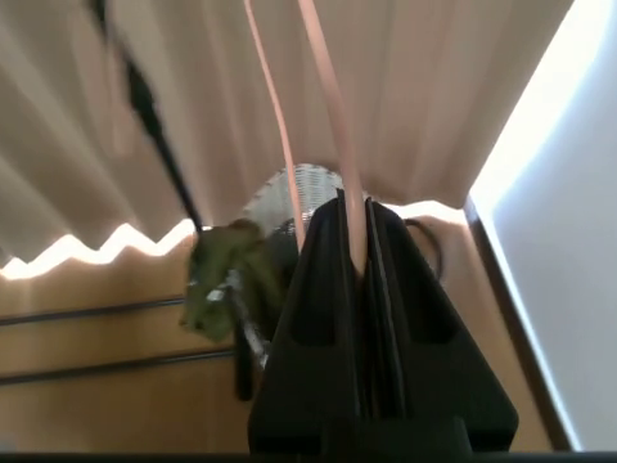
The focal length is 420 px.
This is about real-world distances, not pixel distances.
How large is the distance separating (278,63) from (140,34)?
0.784ft

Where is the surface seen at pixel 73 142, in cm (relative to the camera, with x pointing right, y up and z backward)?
(-47.2, 18.0, -86.3)

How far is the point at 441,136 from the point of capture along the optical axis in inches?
41.97

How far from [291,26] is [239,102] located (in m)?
0.211

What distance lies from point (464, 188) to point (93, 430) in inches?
43.22

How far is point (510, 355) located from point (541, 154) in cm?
47.8

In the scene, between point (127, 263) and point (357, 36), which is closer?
point (357, 36)

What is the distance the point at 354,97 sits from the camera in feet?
3.009

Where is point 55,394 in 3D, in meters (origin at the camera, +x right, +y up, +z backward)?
(-0.578, -0.373, -0.978)

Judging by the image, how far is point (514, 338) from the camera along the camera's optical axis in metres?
1.008

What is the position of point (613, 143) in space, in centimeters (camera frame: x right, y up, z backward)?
(52.8, 15.2, -70.0)

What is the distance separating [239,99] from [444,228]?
641 millimetres

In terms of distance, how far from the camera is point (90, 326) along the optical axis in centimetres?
105.3

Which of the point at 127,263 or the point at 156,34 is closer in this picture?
the point at 156,34

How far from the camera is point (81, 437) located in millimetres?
935

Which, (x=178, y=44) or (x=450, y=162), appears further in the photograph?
(x=450, y=162)

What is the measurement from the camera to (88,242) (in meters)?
1.143

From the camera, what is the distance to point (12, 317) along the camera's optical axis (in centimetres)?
105.9

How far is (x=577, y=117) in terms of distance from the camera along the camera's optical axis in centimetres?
77.3

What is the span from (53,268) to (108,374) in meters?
0.330

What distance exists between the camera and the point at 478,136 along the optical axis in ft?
3.326
